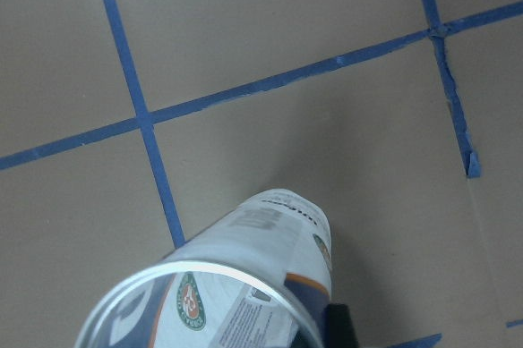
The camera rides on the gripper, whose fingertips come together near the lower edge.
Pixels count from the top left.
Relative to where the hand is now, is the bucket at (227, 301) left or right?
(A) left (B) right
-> (A)
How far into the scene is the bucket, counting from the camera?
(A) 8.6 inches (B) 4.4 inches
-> (A)
